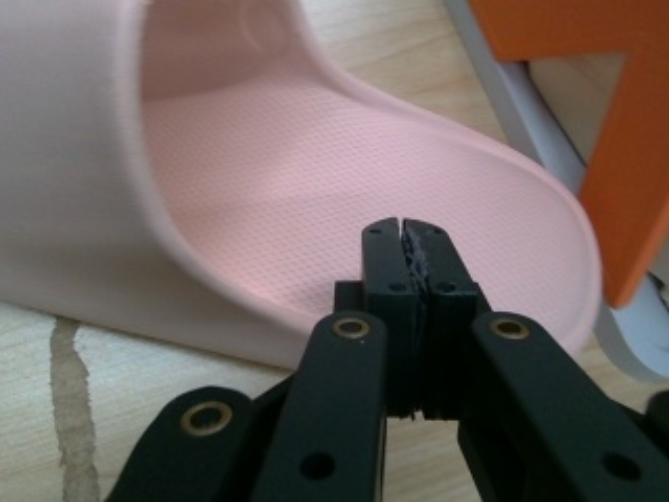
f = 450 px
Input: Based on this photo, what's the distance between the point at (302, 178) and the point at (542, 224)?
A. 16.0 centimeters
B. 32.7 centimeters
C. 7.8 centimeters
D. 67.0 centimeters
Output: C
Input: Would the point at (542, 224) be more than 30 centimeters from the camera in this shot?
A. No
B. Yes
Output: A
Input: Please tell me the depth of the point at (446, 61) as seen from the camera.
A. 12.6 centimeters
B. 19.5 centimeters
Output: B
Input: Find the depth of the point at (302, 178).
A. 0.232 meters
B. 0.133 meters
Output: B
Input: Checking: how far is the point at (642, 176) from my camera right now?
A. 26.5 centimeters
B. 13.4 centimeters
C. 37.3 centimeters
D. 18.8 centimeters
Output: B
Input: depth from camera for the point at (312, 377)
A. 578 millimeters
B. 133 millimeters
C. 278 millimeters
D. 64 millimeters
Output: D
